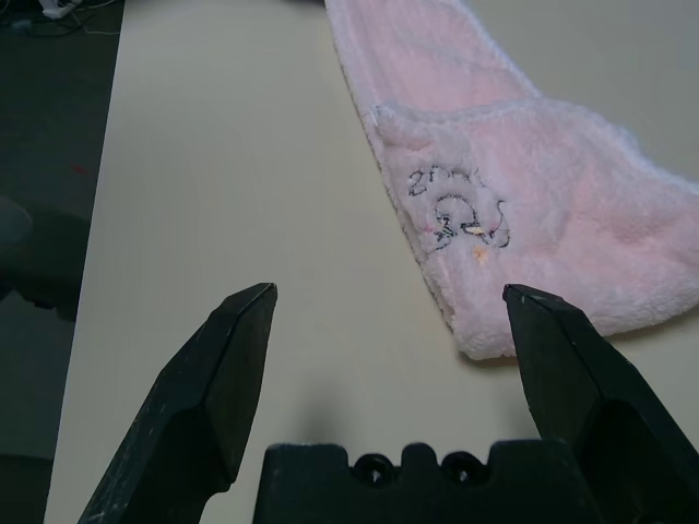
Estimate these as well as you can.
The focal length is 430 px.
Operator: How far from pixel column 419, row 95 is pixel column 678, row 217 in mm? A rough figure will do.
Robot: Around 155 mm, point to point.
Operator: How far from pixel column 332, row 175 is pixel column 601, row 83 in mm? A rough figure will do.
Robot: Around 220 mm, point to point.
Operator: How far from pixel column 480, row 432 is pixel column 289, row 440 in mm? A rough figure will do.
Robot: Around 68 mm, point to point.
Operator: Does pixel column 332, row 175 fall at a range of less than 400 mm from the camera?
Robot: yes
